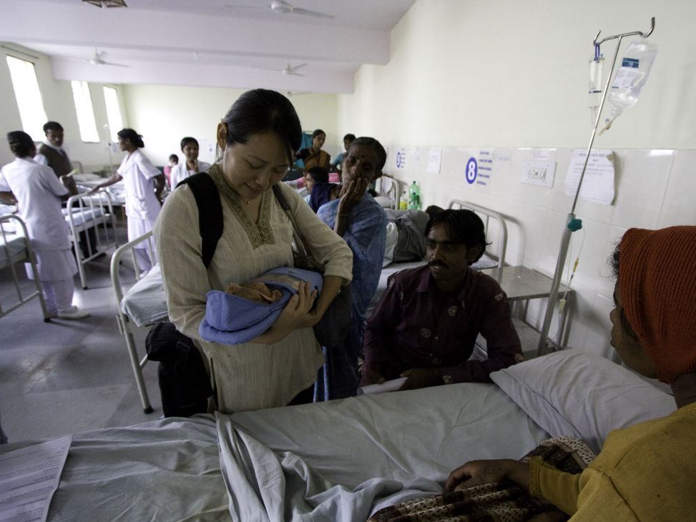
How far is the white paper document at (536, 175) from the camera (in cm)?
246.9
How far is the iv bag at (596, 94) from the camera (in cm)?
180.2
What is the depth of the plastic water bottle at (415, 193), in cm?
468.0
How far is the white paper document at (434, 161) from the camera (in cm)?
413.7
